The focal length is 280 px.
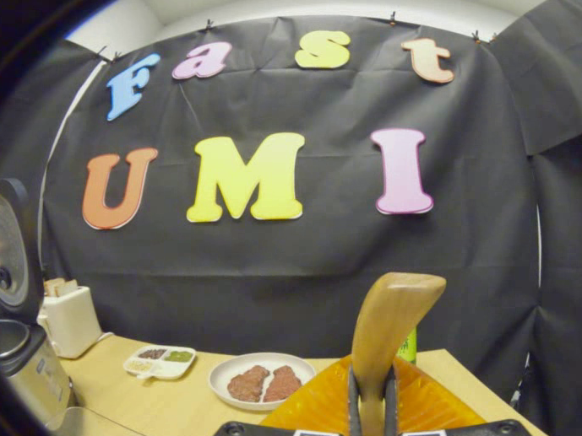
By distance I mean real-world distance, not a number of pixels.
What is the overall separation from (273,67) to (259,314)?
0.929 m

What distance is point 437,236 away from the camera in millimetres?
663

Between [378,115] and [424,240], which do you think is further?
[378,115]

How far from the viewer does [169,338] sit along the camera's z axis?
694 mm

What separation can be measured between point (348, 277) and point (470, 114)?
74.1cm

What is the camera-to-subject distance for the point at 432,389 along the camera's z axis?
0.079 meters

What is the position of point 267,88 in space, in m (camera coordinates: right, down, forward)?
(-0.113, -0.504, 0.837)

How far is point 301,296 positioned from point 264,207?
0.971ft

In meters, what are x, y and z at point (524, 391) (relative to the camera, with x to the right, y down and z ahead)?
(0.760, 0.681, 0.475)

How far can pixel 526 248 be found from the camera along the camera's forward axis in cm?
58.2

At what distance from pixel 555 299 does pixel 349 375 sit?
2.777 feet

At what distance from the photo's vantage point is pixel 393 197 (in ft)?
2.304

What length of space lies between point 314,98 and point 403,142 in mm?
334

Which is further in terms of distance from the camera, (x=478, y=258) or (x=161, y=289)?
(x=161, y=289)

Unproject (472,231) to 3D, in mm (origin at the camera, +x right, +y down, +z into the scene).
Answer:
(510, 32, 643)

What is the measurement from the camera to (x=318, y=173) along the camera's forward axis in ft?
2.497

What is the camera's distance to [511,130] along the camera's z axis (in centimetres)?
65.7

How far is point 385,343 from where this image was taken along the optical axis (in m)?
0.092

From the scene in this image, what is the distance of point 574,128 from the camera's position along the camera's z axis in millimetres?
410

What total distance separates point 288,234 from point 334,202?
0.157 metres
